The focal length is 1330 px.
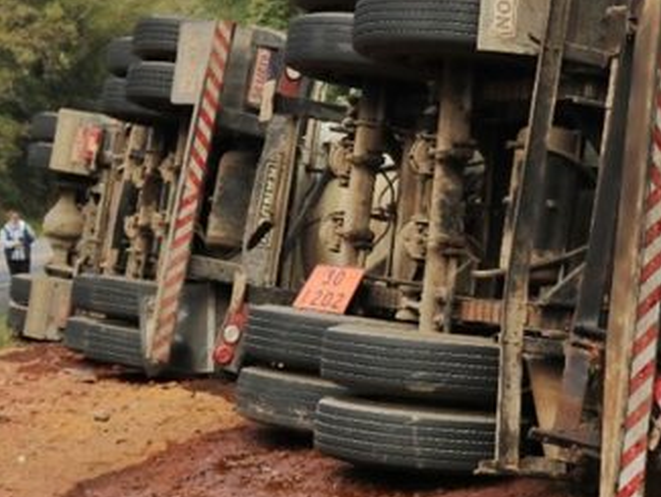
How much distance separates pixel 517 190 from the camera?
5.12 m

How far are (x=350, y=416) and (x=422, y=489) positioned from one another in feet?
1.38

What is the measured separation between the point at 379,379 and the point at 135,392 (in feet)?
12.0

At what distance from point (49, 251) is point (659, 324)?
991cm

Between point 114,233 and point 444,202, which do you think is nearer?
point 444,202

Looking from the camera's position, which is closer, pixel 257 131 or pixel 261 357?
pixel 261 357

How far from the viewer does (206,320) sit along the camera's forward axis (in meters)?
9.12

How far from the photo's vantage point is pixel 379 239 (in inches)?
287

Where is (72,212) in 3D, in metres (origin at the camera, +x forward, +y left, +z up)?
(12.96, 2.41, 0.34)

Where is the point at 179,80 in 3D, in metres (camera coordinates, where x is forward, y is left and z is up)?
(9.24, 1.01, 1.14)

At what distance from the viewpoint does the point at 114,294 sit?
9.65 metres

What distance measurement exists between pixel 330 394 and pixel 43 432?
2.06 meters

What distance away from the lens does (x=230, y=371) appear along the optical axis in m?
8.92

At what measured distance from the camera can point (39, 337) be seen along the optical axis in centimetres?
1220

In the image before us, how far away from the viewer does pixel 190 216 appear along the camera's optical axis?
29.4 feet

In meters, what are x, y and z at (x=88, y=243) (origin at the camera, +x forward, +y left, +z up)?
(11.88, 2.07, 0.05)

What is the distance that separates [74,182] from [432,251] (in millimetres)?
7590

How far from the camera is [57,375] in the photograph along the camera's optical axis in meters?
9.69

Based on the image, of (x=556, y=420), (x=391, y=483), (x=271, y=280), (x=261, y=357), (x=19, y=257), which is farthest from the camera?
(x=19, y=257)

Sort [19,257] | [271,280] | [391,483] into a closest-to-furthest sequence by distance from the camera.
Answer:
[391,483], [271,280], [19,257]

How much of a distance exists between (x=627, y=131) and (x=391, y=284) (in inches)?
97.3

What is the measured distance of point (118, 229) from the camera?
11.2 meters

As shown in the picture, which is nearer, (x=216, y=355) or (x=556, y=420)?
(x=556, y=420)
